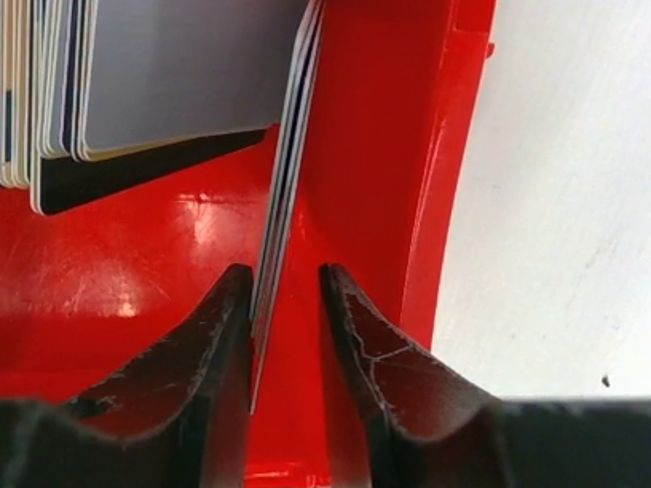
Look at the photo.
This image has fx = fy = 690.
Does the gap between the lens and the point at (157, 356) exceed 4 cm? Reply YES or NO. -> YES
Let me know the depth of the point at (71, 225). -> 19.0 cm or so.
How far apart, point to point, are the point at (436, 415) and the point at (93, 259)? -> Around 14.6 cm.
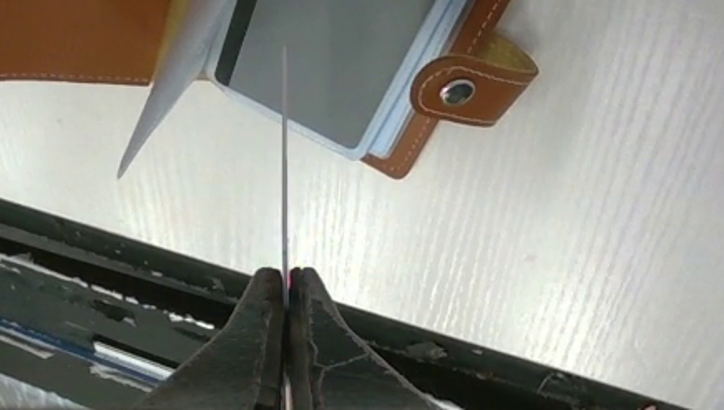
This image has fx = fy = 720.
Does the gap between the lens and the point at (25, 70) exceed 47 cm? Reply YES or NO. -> NO
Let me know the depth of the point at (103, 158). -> 30.1 cm or so.
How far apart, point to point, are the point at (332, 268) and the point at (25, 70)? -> Around 14.1 cm.
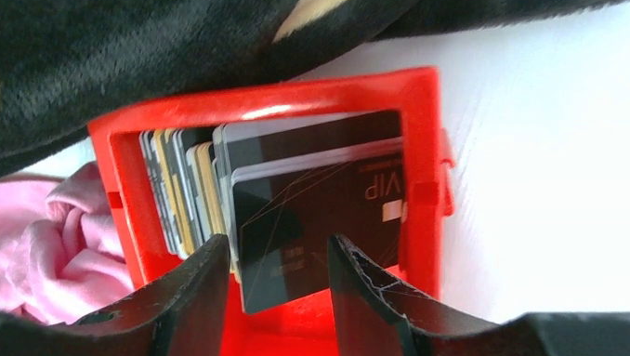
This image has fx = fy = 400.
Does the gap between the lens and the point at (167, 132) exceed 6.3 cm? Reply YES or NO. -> YES
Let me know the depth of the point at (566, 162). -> 18.0 cm or so.
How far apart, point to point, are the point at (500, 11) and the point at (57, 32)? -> Around 15.2 cm.
